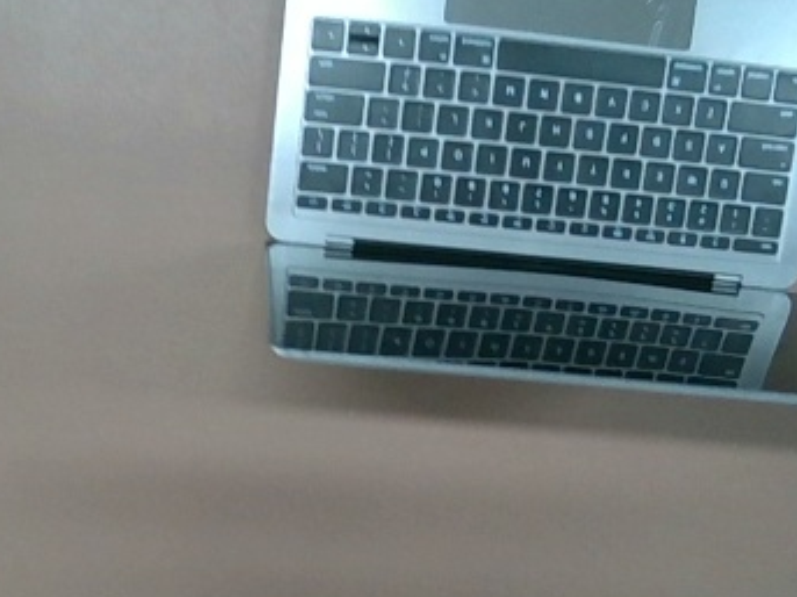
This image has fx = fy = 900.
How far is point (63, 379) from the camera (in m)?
0.499
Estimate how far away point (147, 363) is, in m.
0.500
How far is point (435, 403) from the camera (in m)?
0.511
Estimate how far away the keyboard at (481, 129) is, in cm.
50.0
